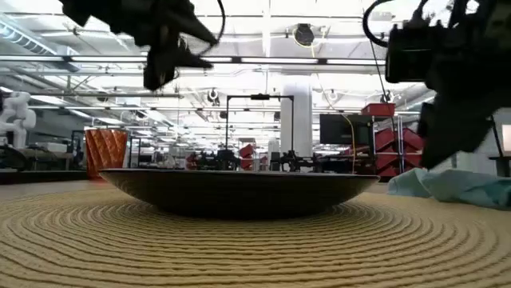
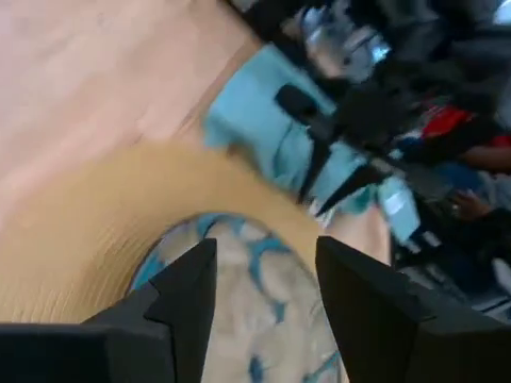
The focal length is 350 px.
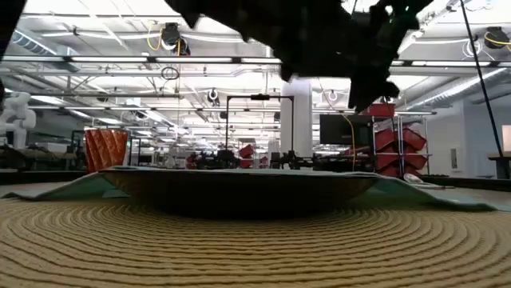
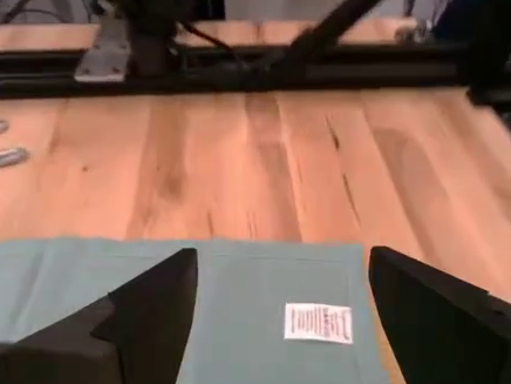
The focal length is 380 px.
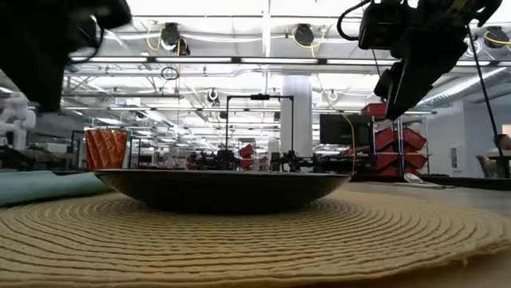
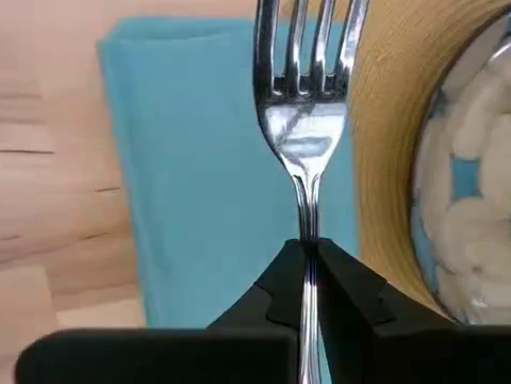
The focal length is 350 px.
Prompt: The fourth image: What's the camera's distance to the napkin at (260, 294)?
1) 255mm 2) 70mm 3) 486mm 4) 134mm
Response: 1

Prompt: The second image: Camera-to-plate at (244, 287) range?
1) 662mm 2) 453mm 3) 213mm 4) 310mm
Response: 4

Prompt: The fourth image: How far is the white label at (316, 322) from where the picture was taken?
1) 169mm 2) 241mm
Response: 2

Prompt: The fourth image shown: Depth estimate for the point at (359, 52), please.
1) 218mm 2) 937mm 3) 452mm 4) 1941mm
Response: 3

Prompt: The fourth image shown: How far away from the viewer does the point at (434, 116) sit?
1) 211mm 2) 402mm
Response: 2

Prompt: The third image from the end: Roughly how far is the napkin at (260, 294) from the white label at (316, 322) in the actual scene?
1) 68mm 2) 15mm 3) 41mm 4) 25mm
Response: 3

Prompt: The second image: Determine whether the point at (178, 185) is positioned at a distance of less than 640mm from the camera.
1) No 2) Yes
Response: 2

